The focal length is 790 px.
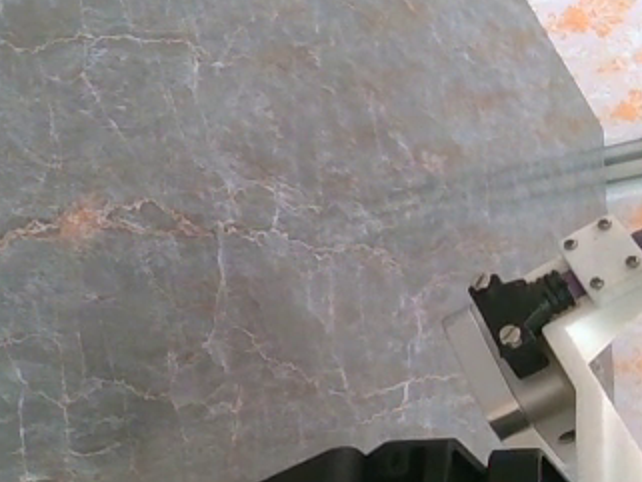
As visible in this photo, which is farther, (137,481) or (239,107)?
(239,107)

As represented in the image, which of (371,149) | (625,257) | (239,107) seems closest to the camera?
(625,257)

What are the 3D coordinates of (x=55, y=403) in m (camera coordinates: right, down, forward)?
(-0.070, 0.043, 0.199)

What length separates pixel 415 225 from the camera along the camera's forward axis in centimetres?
40.2

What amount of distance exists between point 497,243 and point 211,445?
0.292 metres

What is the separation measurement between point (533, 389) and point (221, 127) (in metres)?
0.142

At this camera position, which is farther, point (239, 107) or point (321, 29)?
point (321, 29)

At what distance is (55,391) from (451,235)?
279 mm

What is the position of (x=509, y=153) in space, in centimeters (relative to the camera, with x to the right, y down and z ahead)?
(12.0, -5.6, 53.8)

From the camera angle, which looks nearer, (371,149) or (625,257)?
(625,257)

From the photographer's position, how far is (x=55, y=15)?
0.223 meters

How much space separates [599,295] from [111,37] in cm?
15.8

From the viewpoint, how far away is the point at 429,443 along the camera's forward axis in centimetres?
16.3

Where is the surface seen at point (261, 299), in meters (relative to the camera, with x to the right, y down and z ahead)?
(-0.022, 0.021, 0.284)

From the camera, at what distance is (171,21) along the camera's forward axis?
0.266 m

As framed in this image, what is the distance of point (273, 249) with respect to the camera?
29.5 cm

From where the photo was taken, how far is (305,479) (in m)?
0.165

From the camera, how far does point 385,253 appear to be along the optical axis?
14.58 inches

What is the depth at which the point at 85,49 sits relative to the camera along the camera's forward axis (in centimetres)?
23.0

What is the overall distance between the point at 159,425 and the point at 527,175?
39.6 centimetres

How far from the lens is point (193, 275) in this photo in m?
0.255

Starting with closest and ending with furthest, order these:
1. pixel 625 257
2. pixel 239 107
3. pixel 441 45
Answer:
1. pixel 625 257
2. pixel 239 107
3. pixel 441 45

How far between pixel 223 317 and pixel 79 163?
0.241 ft
